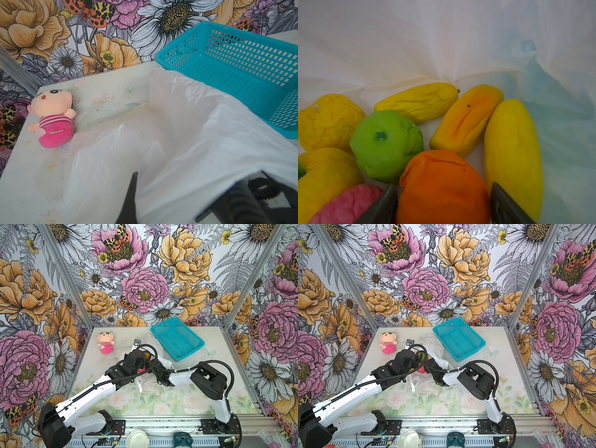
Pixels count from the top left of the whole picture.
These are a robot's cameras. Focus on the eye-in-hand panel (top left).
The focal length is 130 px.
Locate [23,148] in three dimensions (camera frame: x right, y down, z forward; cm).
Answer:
(-39.0, 10.7, 36.6)

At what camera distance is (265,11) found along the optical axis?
0.496 metres

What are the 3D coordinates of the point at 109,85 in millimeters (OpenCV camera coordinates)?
(-159, -96, 480)

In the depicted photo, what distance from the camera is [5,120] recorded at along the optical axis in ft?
1.310

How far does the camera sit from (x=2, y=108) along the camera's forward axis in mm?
397

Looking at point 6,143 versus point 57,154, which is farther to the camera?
point 6,143

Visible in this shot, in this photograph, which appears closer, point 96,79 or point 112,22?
point 112,22

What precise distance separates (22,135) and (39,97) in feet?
0.511

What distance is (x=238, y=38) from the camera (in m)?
0.419

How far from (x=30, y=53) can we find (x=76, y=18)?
22.7 centimetres

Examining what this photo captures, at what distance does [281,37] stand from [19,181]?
3.325 feet

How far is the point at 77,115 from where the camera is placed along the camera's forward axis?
0.417 m

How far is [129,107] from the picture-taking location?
419mm

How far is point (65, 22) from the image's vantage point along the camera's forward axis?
0.387m

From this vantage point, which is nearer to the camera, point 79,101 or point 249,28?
point 79,101

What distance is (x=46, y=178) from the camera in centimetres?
31.8

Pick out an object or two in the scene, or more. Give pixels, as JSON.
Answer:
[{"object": "white sheet", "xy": [197, 135]}]

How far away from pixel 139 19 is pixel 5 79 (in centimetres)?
52.6
